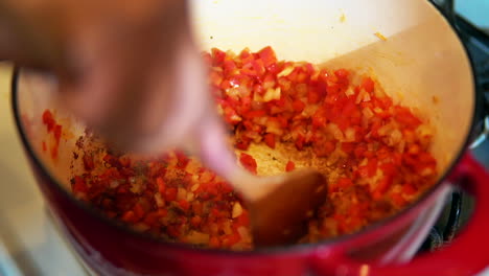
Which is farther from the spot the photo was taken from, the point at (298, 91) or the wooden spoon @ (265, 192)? The point at (298, 91).
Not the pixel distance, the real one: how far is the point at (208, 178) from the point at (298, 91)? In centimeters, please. About 10 cm.
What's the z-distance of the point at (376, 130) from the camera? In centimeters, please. About 56 cm.
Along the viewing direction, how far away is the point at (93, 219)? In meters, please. About 0.39 m.
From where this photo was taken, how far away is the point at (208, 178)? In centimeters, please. About 55 cm.
